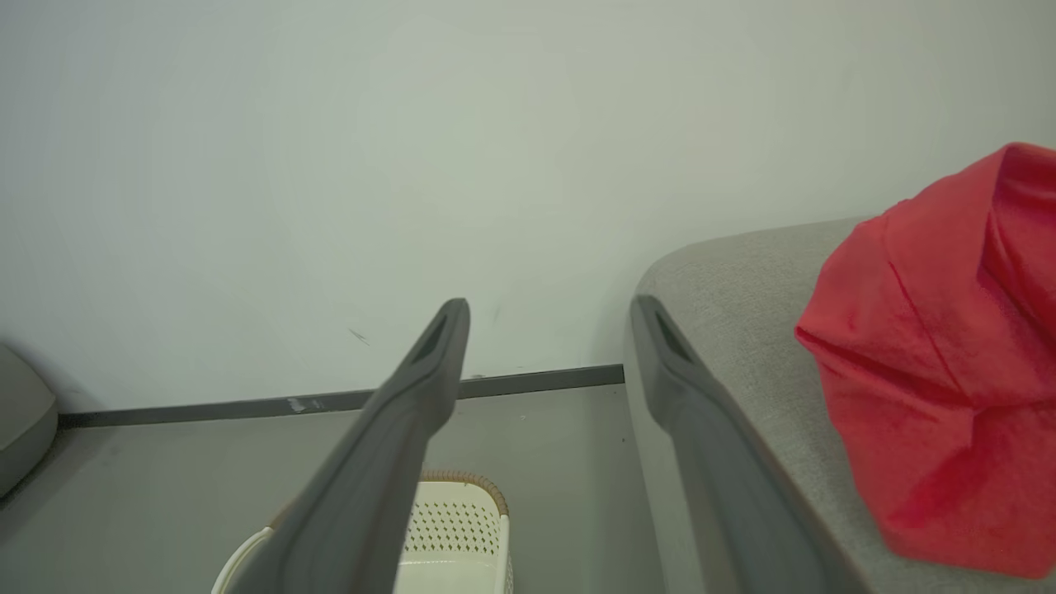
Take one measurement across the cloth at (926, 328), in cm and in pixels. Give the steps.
True size ≈ 16.3 cm
Endpoints: (926, 189), (926, 559)
Size in the image = 559 - 189 = 370 px
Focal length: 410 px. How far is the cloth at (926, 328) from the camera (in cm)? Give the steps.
Distance from the camera = focal length × true size / size in the image = 410 × 16.3 / 370 = 18.1 cm
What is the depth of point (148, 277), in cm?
66.5
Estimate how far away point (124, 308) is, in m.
0.706
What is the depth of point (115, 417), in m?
0.871
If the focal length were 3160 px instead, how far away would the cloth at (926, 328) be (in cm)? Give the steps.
Distance from the camera = focal length × true size / size in the image = 3160 × 16.3 / 370 = 139.2 cm
